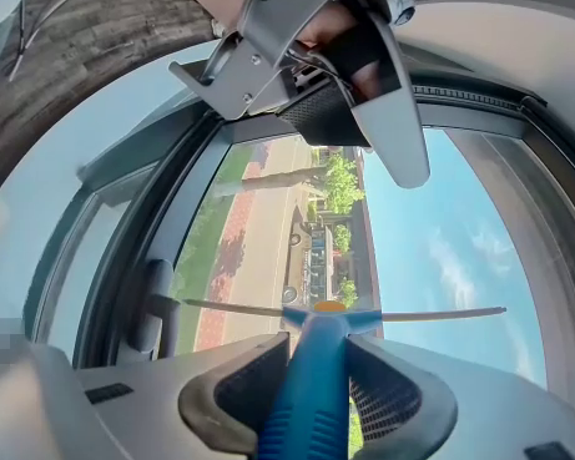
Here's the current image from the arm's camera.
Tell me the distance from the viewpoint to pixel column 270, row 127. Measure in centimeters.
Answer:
39.9cm
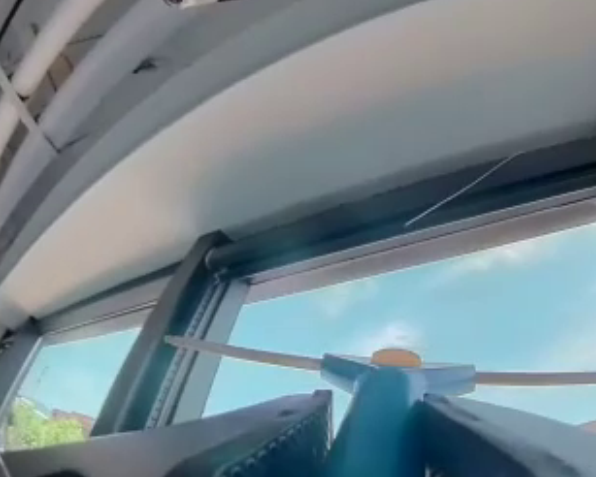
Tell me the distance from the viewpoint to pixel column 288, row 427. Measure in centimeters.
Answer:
8.2cm
